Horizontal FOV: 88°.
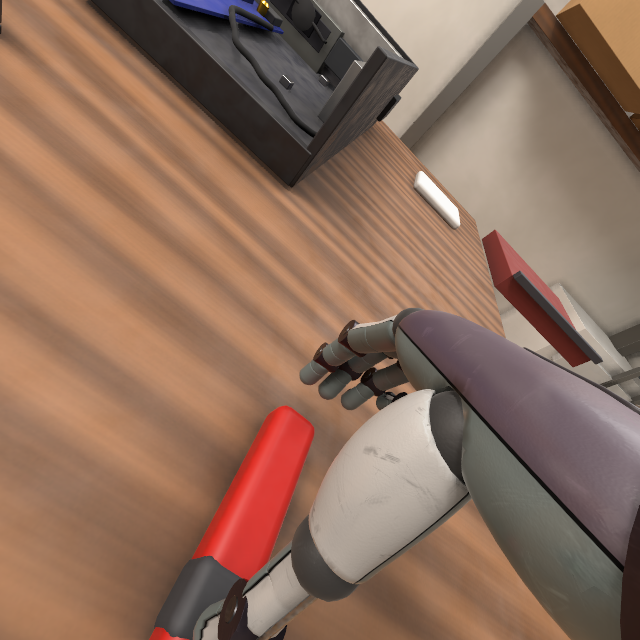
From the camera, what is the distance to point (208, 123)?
15.31 inches

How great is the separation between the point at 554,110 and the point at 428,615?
1.97m

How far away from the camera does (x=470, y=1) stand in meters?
1.36

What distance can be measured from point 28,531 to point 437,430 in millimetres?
165

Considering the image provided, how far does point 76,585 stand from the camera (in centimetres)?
13.2

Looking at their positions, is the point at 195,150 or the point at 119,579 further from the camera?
the point at 195,150

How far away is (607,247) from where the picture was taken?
5.699 ft

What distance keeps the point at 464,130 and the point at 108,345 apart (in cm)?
190.9

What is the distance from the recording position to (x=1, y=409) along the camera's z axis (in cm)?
14.5

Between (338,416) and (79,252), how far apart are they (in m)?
0.21

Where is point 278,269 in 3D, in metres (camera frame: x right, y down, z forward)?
(-0.041, -0.050, 0.323)

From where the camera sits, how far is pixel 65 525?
139 mm

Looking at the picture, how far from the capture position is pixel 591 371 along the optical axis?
1638 millimetres

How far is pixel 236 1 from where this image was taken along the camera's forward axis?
0.61 m

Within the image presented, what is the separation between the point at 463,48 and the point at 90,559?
198.7 centimetres

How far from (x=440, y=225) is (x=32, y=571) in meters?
0.90

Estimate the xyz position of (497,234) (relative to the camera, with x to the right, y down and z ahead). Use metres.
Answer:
(0.559, -0.270, 1.034)

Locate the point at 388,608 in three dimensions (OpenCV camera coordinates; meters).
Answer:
(0.043, 0.183, 0.208)

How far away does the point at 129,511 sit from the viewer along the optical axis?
15.4 centimetres

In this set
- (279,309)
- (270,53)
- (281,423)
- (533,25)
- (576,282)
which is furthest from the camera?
(576,282)

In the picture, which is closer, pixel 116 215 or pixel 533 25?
pixel 116 215

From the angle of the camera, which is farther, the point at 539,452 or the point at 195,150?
the point at 195,150

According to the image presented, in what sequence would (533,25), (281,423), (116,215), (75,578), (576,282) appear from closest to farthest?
(75,578) < (281,423) < (116,215) < (533,25) < (576,282)
